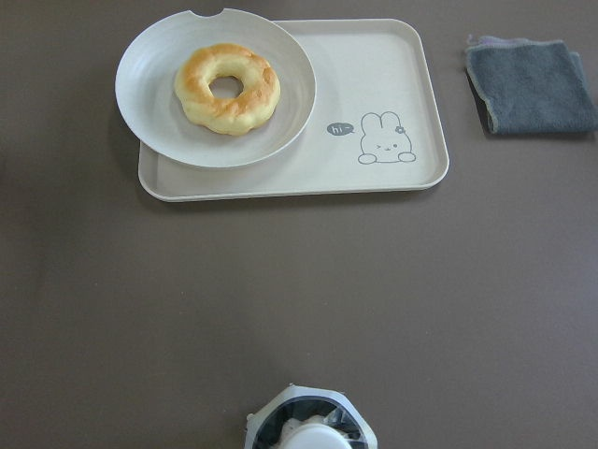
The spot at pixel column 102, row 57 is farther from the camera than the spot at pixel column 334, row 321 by 10.2cm.
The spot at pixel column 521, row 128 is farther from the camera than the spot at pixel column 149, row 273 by 6.5cm.
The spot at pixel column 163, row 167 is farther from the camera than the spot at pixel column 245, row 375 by 6.9cm.
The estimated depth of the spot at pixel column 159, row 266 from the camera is 39.5cm.
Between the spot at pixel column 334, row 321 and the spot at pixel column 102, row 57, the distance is 38.4cm.
